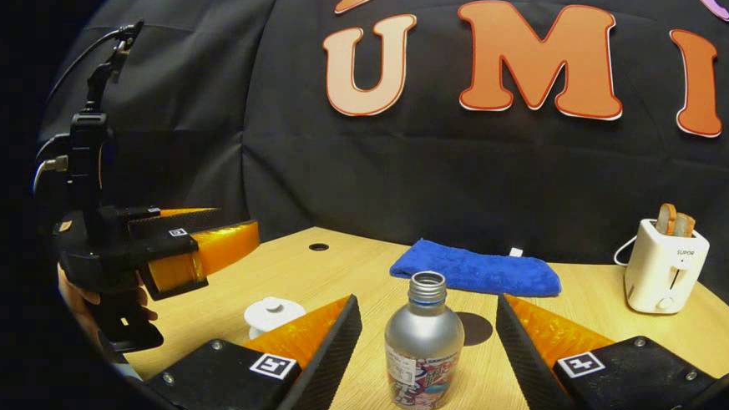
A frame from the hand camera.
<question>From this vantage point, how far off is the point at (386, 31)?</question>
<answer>Estimated at 559mm.</answer>
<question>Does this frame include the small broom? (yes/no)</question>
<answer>no</answer>
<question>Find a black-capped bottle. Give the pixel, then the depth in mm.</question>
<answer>I'd need a view that shows the black-capped bottle, and this one doesn't.</answer>
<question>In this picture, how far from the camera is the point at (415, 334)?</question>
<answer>It's about 161mm away.</answer>
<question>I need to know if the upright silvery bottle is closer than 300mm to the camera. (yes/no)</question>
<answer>yes</answer>
